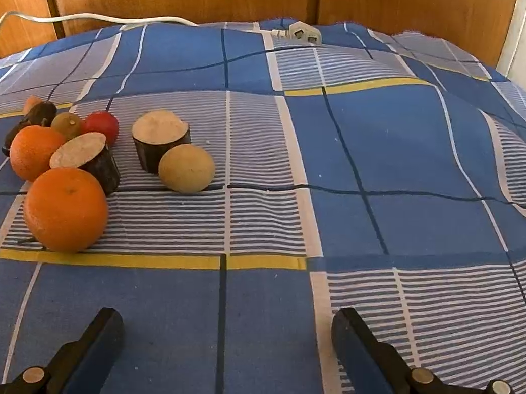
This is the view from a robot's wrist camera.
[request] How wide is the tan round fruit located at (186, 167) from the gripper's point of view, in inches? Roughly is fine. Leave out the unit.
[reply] 1
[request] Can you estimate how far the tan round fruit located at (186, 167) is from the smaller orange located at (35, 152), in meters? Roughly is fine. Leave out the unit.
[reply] 0.09
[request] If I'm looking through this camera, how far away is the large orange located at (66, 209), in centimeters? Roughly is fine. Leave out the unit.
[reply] 12
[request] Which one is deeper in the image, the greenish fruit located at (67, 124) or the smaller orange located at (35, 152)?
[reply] greenish fruit
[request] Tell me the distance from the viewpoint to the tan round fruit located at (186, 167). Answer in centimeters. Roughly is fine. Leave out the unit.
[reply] 15
